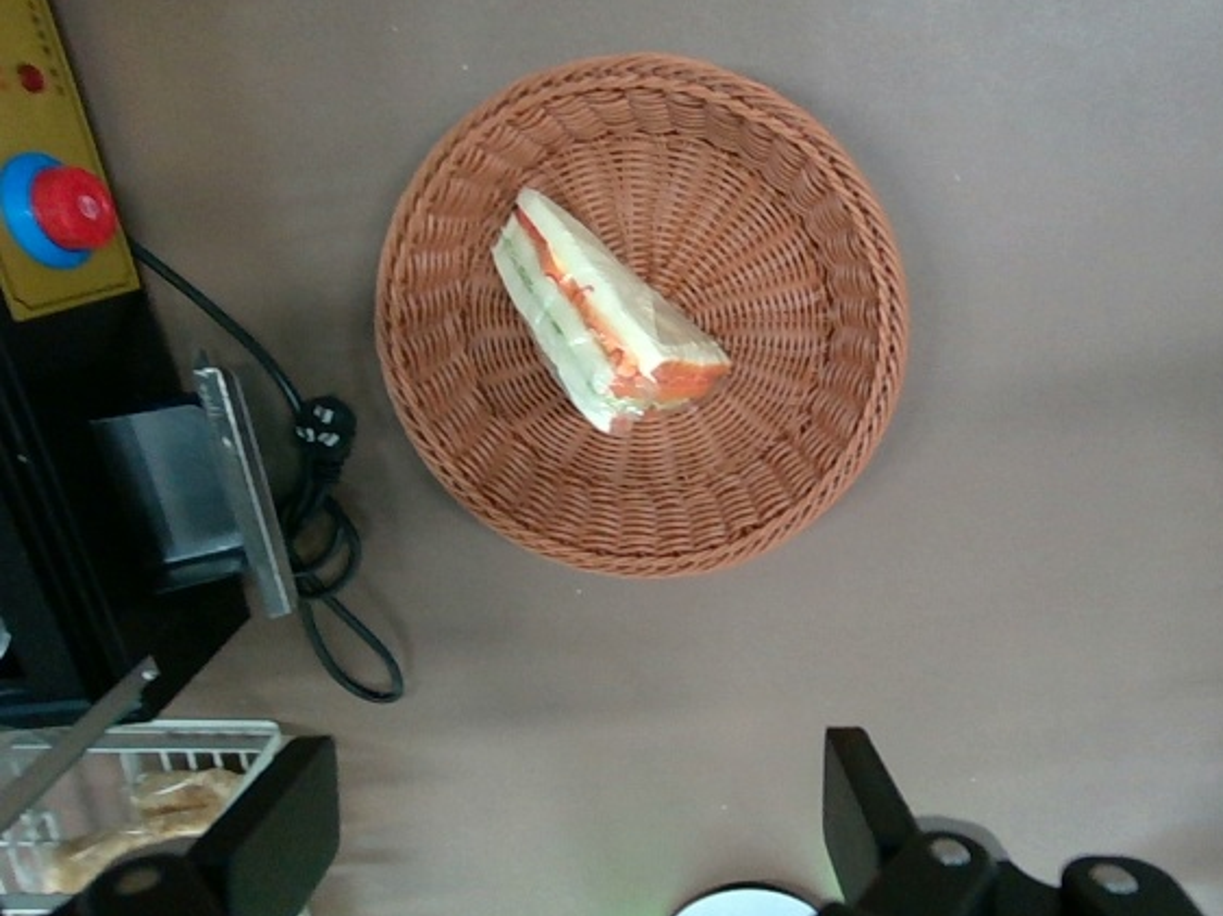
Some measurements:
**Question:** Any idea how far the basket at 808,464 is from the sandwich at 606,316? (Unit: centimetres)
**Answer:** 15.9 cm.

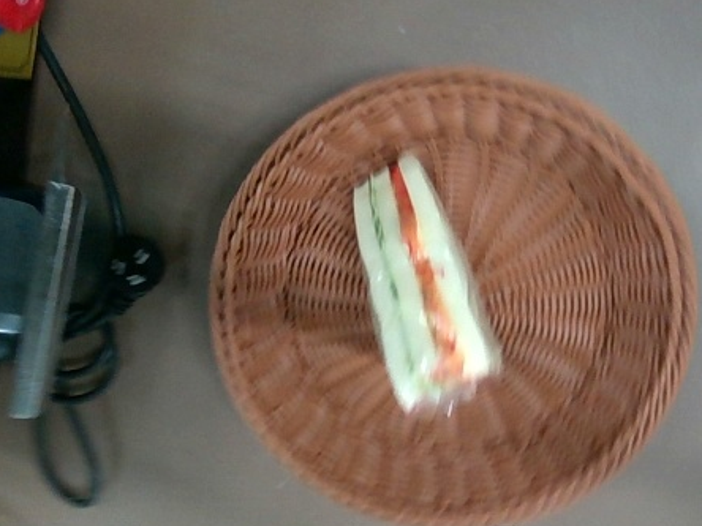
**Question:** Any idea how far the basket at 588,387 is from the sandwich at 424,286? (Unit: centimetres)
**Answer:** 15.7 cm.

